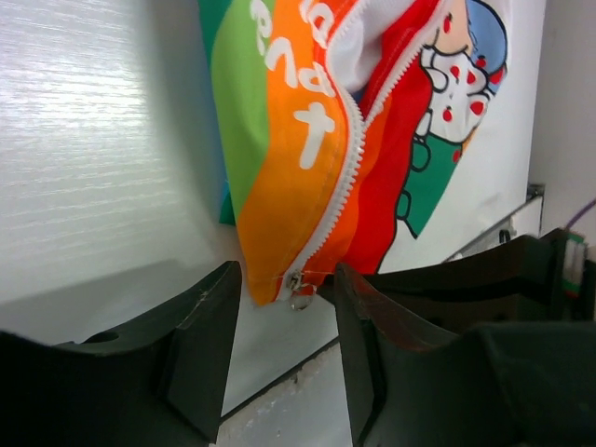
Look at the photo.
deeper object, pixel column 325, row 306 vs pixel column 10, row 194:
pixel column 325, row 306
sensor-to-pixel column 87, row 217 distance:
132 millimetres
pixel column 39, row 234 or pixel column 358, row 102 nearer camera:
pixel column 39, row 234
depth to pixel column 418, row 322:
81 millimetres
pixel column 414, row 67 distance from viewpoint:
237 millimetres
